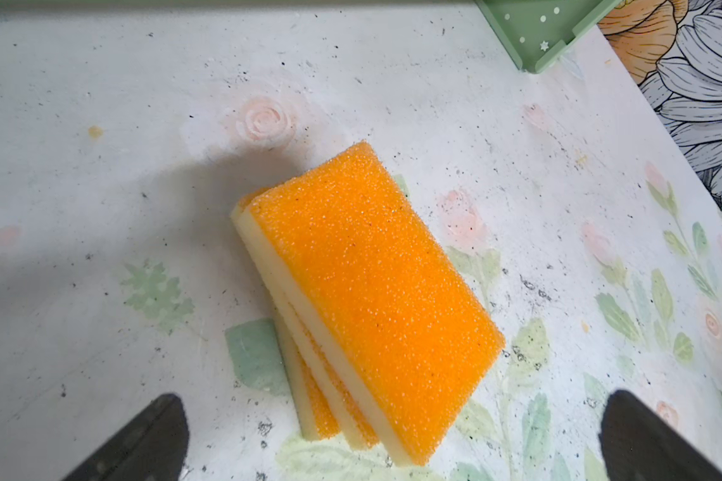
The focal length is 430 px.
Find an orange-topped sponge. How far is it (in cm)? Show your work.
Position in the image: (338, 239)
Opposite edges: (295, 178), (458, 413)
Size in the image = √((458 - 295)² + (413 - 178)²) = 286 px
Physical size ≈ 11.4 cm
Depth = focal length × physical size / size in the image = 430 × 11.4 / 286 = 17.1 cm
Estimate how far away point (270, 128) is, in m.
0.267
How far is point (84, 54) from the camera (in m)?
0.228
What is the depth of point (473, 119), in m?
0.380
